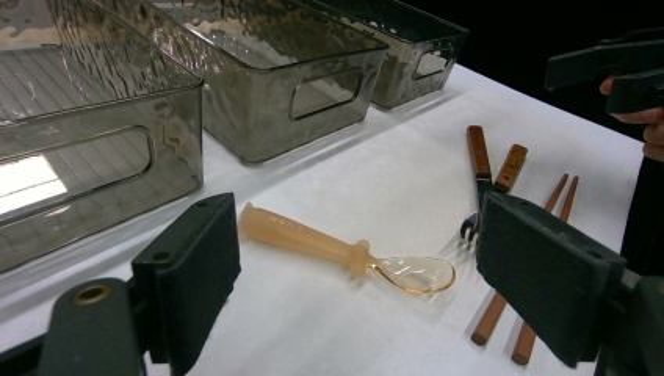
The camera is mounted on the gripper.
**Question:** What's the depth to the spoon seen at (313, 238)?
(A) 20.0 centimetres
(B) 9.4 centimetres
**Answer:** A

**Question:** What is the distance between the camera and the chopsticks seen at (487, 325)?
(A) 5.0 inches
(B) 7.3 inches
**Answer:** B

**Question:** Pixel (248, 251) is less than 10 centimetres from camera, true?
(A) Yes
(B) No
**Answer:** B

